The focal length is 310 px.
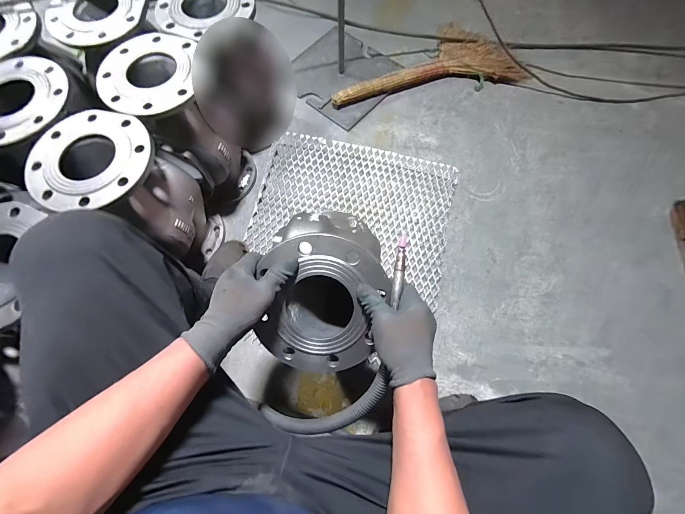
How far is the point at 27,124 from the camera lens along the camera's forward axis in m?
0.579

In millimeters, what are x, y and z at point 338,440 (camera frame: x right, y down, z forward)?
(-5, 255, 432)

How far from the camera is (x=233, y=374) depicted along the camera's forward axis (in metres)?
0.776

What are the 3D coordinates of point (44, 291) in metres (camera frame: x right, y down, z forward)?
(-0.320, 0.037, 0.334)

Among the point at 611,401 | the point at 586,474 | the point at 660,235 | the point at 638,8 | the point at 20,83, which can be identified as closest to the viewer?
the point at 586,474

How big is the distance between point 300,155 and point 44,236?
0.684m

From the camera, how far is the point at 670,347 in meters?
0.800

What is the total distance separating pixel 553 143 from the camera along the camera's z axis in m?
1.022

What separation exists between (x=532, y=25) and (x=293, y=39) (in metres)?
0.870

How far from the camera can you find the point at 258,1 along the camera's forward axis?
41.27 inches

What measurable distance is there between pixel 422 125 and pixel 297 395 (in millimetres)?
893

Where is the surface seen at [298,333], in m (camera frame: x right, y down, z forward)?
(-0.067, 0.116, 0.472)

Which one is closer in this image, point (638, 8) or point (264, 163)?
point (264, 163)

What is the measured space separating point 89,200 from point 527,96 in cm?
126.4

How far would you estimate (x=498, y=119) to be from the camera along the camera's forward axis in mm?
1034

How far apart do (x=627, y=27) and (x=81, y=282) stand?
1.842 meters

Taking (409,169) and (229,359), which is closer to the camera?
(229,359)

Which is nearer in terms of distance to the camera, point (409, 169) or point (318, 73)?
point (409, 169)

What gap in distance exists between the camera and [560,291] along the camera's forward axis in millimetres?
858

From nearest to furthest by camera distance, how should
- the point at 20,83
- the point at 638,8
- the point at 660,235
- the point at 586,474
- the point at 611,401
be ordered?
the point at 586,474, the point at 20,83, the point at 611,401, the point at 660,235, the point at 638,8

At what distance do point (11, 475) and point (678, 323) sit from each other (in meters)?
1.308

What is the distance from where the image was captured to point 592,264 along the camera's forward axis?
88.7 centimetres

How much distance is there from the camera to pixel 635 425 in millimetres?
729
